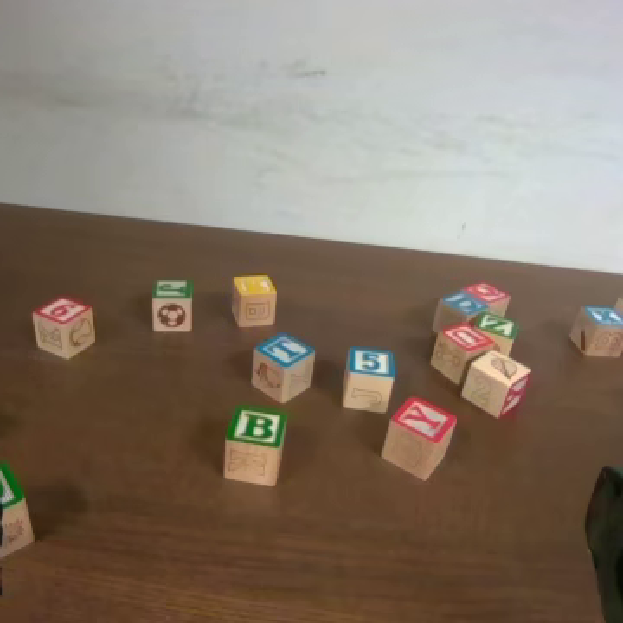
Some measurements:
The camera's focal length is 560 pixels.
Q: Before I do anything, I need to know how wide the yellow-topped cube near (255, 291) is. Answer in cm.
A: 3.5 centimetres
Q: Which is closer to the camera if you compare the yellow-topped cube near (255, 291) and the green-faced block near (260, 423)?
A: The green-faced block
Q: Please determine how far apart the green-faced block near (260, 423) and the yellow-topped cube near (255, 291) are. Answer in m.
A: 0.152 metres
